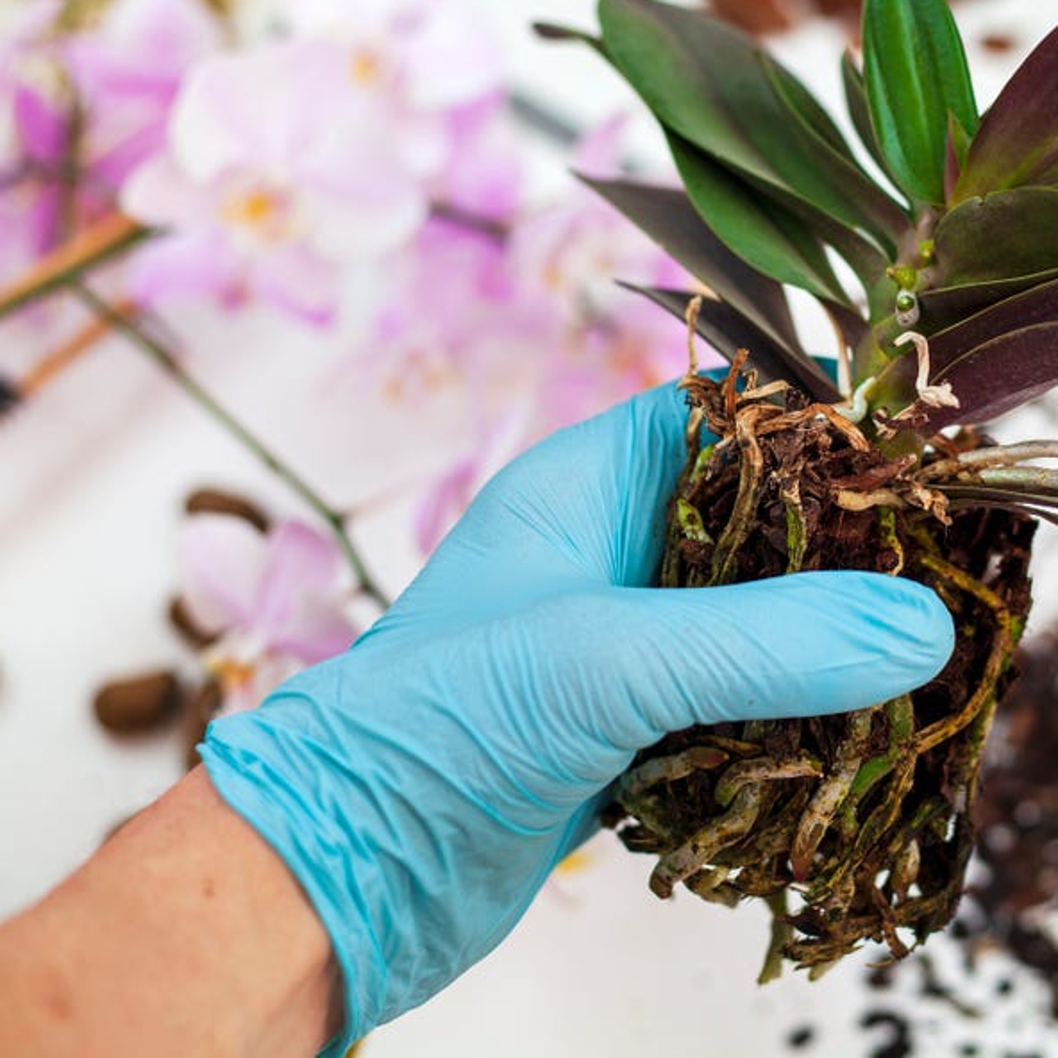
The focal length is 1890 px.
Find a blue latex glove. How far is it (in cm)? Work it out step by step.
Location: (535, 705)
Edge pixels: (288, 865), (883, 576)
Span in pixels = √((883 − 288)² + (865 − 576)²) = 661 px
True span ≈ 12.8 cm
Distance = focal length × true span / span in pixels = 1890 × 12.8 / 661 = 36.6 cm
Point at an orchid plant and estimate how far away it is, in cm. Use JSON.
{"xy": [946, 367], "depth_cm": 35.7}
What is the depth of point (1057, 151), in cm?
34.6
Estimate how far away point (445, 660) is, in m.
0.366
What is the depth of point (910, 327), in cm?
36.2
